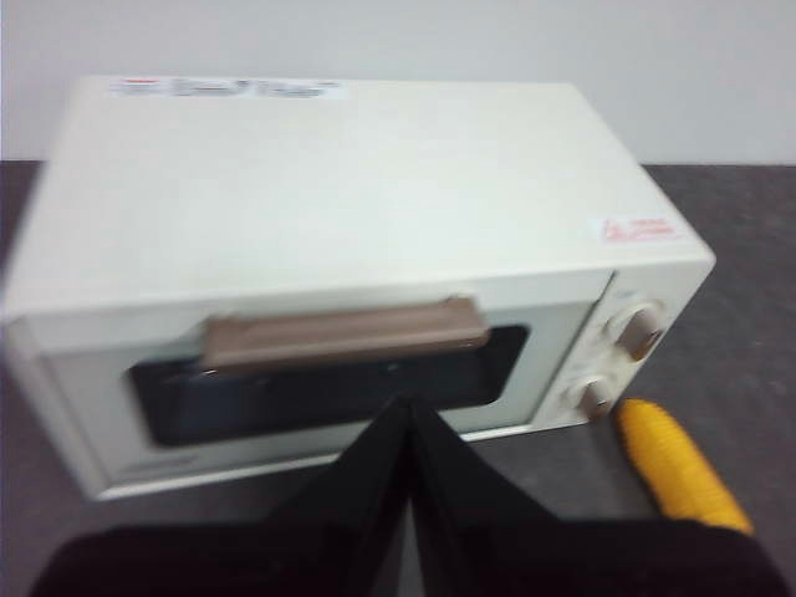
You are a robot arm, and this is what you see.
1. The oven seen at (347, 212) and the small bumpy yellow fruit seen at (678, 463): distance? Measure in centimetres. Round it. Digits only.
32
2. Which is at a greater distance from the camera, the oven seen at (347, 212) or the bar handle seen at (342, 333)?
oven
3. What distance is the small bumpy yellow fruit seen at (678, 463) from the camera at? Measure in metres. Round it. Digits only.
0.43
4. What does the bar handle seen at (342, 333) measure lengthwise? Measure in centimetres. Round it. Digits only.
13
